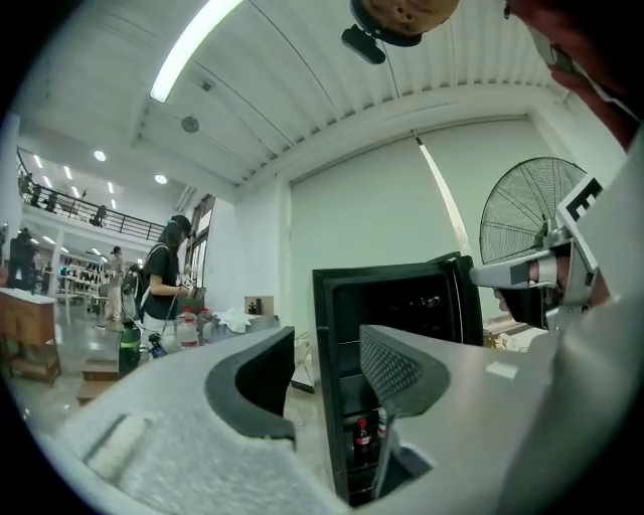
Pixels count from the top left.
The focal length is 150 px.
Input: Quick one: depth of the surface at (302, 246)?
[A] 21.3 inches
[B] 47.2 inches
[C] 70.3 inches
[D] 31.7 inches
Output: [C]
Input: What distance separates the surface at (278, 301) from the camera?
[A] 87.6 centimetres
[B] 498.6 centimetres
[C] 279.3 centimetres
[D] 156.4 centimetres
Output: [D]
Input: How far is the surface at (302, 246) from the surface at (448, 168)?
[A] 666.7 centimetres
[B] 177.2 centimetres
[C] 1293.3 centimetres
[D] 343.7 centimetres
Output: [B]
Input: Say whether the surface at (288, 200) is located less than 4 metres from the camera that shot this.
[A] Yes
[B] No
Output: [A]
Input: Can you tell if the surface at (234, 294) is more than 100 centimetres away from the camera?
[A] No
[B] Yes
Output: [B]
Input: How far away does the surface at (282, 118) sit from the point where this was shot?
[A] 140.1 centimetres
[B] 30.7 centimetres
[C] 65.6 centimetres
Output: [A]
